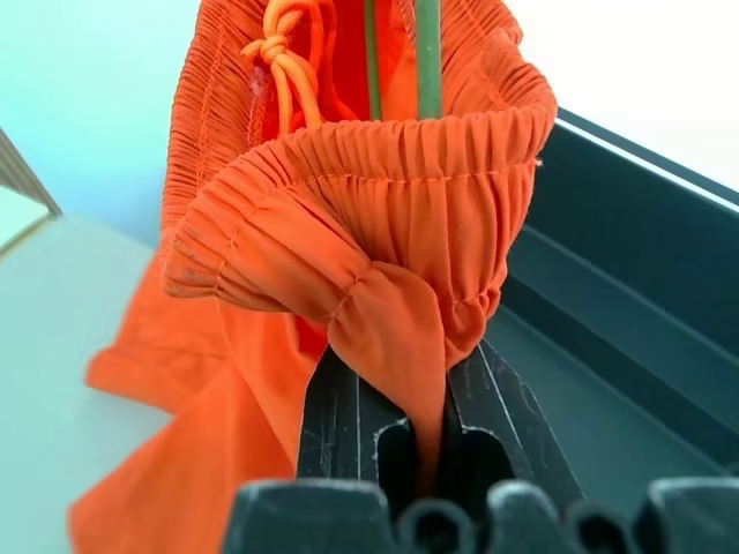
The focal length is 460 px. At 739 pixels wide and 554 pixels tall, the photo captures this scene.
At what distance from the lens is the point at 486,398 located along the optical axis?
0.201ft

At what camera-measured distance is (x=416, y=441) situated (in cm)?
6.1

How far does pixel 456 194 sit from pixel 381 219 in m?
0.011

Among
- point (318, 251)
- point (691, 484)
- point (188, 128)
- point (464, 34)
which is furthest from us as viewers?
point (188, 128)

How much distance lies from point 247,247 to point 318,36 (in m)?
0.095

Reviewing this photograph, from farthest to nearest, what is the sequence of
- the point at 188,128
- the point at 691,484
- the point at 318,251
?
the point at 188,128 → the point at 318,251 → the point at 691,484

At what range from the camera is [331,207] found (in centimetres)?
6.8

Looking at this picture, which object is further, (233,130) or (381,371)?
(233,130)

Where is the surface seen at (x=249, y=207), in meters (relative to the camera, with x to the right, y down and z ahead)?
(-0.017, -0.010, 0.068)

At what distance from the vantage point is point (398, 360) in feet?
0.198

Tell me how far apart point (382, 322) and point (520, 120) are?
33mm

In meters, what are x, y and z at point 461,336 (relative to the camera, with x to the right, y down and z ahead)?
(0.014, 0.009, 0.067)

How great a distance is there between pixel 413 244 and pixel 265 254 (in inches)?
0.84

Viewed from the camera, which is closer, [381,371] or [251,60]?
[381,371]

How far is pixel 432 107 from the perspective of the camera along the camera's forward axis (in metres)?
0.078

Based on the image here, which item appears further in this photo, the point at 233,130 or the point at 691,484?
the point at 233,130

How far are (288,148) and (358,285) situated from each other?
0.93 inches

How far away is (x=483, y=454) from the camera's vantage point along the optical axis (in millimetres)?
58

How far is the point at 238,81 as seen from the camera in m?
0.135

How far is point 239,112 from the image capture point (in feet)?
0.441

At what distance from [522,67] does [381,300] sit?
0.049 m

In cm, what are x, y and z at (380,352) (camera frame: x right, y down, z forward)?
(0.2, 1.0, 6.1)

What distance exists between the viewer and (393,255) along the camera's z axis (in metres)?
0.066
